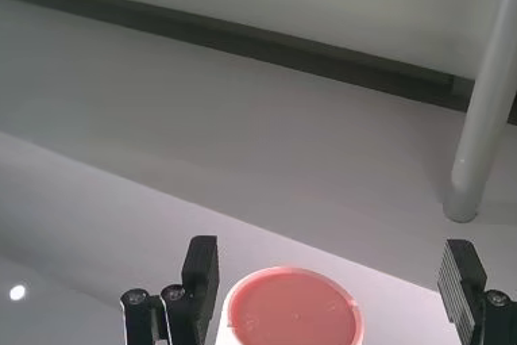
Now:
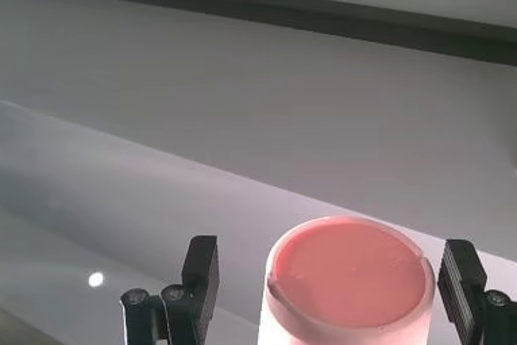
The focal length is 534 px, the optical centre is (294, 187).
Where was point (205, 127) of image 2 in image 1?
[148, 148]
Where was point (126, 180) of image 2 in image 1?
[61, 195]
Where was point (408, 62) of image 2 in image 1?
[347, 97]
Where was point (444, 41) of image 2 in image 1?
[381, 78]
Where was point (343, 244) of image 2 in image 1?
[291, 292]
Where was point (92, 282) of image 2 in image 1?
[13, 295]
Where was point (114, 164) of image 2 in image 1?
[50, 178]
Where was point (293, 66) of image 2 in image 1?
[237, 93]
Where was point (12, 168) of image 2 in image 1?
out of view
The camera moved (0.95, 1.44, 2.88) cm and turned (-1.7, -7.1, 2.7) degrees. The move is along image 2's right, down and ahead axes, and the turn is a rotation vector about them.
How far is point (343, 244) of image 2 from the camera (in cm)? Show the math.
Match in image 1: (291, 292)
Lens distortion: small
Without the rotation = (291, 292) rotated by (1.7, 7.1, -2.7) degrees = (362, 275)
Shift in y = 275 - 244 = 31 px
Pixels from centre = 275 - 187 = 88 px
Depth = (focal length * move down - pixels from centre * move ahead) / shift = (534 * 1.44 - 88 * 2.88) / 31 = (768.96 - 253.44) / 31 = 515.52 / 31 = 16.6 cm
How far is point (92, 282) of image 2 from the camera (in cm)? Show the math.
Match in image 1: (13, 295)
Lens distortion: small
Without the rotation = (13, 295) rotated by (1.7, 7.1, -2.7) degrees = (99, 284)
Shift in x = 99 - 92 = 7 px, too small to triangulate
Estimated depth: about 137.0 cm
